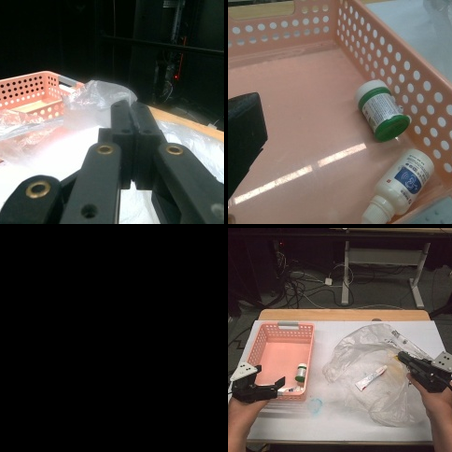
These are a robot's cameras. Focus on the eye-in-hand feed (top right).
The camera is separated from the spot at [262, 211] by 17 centimetres.
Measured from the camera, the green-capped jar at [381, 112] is 19 centimetres away.
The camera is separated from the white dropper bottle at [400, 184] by 15 centimetres.
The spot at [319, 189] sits 18 centimetres from the camera.
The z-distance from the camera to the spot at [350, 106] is 24 centimetres.
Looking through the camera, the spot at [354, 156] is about 20 centimetres away.
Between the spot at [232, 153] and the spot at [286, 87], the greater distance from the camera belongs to the spot at [286, 87].
